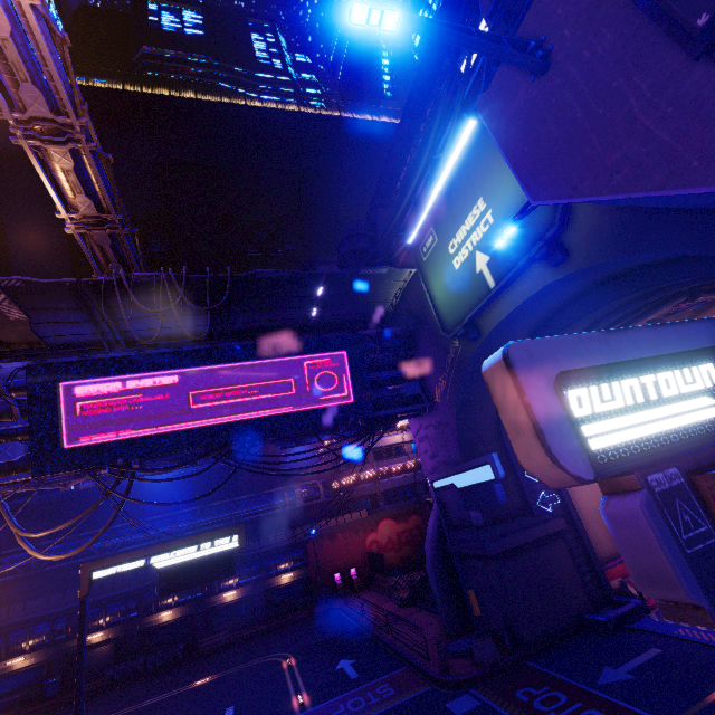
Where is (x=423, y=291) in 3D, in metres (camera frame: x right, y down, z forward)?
(3.63, -3.63, 19.53)

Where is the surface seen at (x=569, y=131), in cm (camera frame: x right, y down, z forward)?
(326, -349, 551)

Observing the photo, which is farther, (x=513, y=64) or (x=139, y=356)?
(x=139, y=356)

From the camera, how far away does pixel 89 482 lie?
16.2m

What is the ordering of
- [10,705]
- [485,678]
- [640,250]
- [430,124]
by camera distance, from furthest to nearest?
[430,124] > [10,705] > [485,678] > [640,250]

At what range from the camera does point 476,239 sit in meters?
14.2

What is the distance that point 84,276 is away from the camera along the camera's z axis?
65.8 m

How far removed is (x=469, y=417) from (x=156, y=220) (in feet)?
253

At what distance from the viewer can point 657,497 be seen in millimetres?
1989

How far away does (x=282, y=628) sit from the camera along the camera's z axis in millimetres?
28438

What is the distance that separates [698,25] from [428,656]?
799 inches

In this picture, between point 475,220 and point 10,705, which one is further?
point 10,705

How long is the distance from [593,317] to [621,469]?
15.7 metres

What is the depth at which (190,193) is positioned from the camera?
6700 cm

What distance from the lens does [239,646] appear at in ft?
87.5

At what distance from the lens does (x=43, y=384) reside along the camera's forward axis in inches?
555

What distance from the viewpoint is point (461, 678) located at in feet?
44.3

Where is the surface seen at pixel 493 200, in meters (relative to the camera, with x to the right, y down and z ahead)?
(4.99, -5.77, 13.13)

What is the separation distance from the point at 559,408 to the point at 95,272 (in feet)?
88.8

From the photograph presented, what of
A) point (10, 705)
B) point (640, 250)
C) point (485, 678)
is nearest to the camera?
point (640, 250)

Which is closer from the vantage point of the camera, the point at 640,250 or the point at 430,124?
the point at 640,250

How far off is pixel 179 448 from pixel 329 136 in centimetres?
7476

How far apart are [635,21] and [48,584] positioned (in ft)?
148
